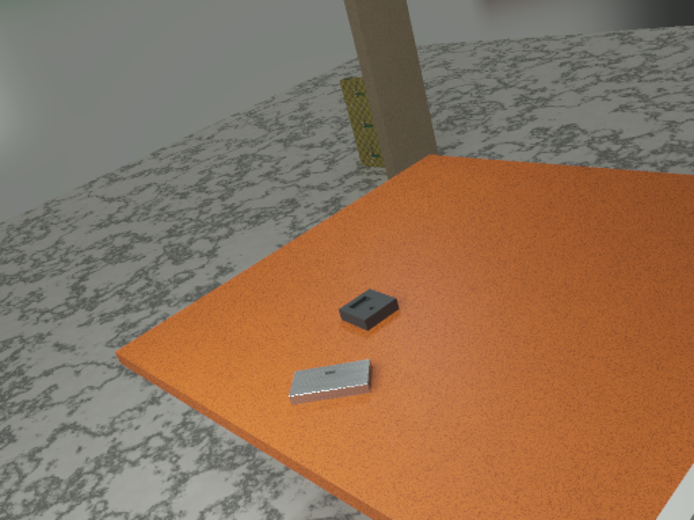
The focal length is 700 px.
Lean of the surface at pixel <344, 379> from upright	89°
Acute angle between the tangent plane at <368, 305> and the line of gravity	85°
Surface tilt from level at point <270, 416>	0°
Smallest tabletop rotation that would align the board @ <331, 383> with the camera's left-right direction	5°
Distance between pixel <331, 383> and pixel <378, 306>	8 inches
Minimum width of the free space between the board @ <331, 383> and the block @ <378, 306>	4 inches
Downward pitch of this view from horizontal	26°
